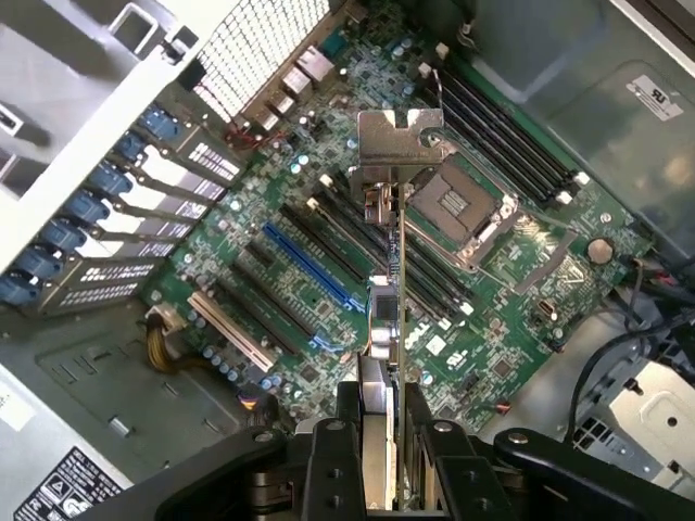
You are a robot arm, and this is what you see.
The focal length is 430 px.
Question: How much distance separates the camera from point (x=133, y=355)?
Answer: About 11.6 in.

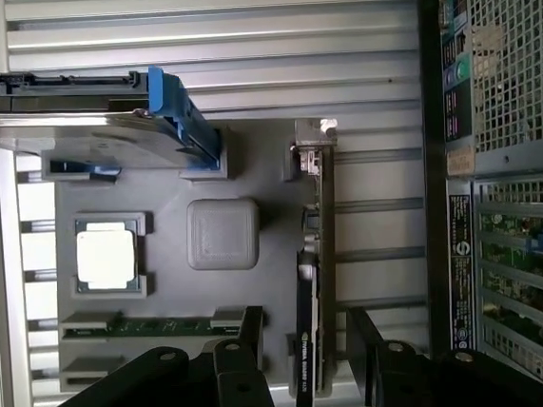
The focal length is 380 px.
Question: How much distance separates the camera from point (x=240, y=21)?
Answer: About 11.7 in.

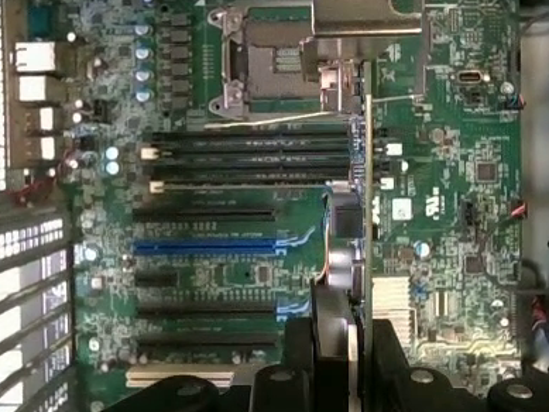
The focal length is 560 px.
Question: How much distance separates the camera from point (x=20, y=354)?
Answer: About 12.1 in.

